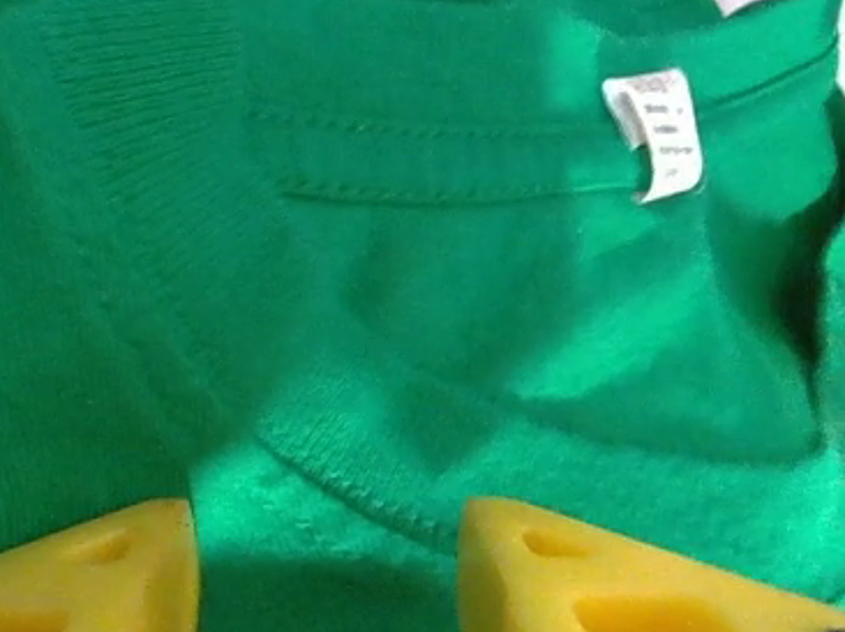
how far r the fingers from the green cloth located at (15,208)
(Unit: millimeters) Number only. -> 46
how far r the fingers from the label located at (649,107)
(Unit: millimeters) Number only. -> 83
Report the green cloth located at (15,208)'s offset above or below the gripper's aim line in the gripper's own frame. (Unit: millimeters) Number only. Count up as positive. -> 35
